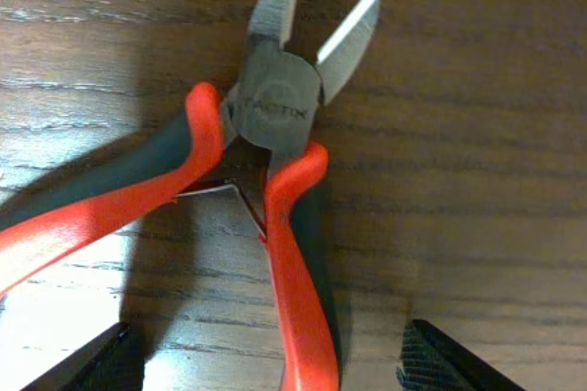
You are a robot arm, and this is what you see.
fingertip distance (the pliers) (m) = 0.05
